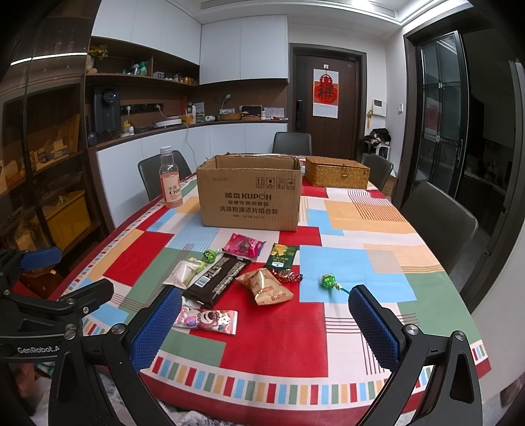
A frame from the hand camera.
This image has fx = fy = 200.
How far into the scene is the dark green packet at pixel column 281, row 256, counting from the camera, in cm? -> 37.7
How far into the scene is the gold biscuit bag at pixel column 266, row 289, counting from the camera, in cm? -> 28.0
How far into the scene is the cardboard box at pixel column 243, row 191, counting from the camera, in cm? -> 43.0
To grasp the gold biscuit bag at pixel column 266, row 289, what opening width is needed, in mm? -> 63
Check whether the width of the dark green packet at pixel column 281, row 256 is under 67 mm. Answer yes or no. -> Yes.
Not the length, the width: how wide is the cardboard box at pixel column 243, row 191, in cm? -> 22.7
